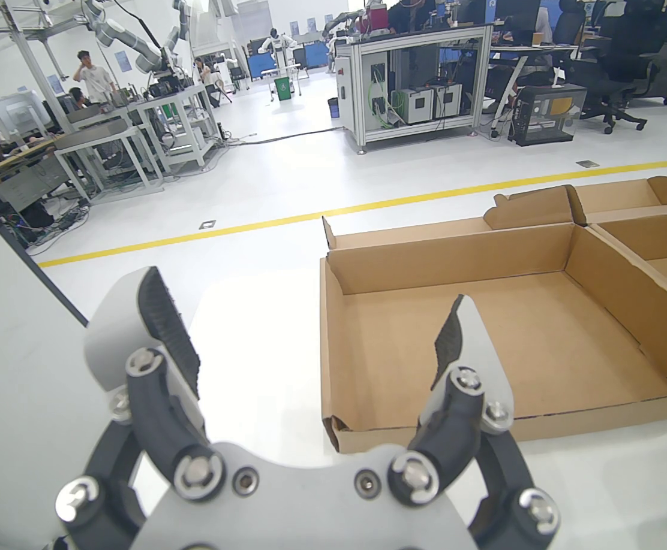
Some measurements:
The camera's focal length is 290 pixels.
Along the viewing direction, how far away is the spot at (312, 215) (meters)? About 2.15m.
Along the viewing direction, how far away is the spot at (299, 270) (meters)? About 0.47m.
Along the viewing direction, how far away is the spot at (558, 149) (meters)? About 2.54m.
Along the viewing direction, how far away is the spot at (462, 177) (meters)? About 2.32m.
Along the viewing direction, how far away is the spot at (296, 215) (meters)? About 2.18m.
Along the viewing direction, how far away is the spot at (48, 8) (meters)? About 2.48m.
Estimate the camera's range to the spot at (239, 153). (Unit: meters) About 3.55m.
